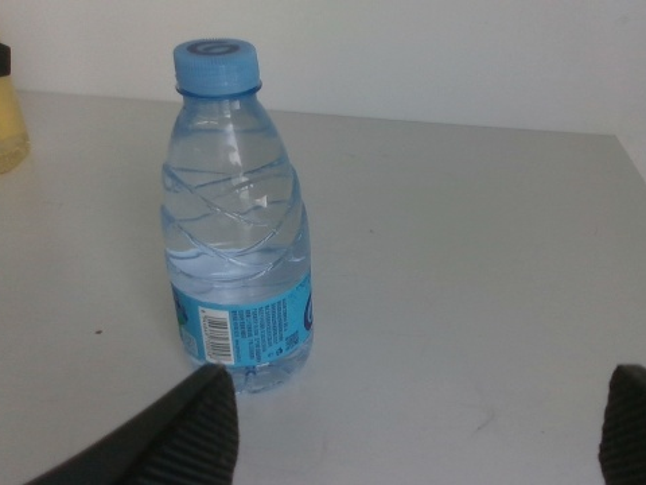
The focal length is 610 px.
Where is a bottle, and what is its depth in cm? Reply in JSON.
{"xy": [234, 220], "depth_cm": 25.0}
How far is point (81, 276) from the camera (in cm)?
37.2
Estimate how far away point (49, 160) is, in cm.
50.4
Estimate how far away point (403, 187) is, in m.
0.497
